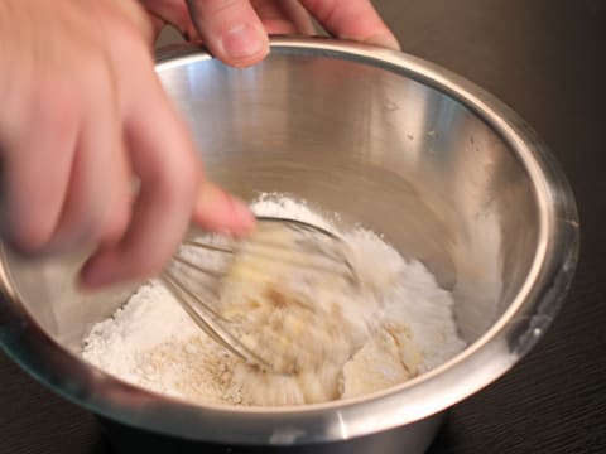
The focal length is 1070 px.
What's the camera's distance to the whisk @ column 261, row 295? 473 millimeters
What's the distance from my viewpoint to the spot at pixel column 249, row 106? 494 millimeters
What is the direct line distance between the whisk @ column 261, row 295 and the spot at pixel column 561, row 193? 141 millimeters
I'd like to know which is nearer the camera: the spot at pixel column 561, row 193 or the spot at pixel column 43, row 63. The spot at pixel column 43, row 63
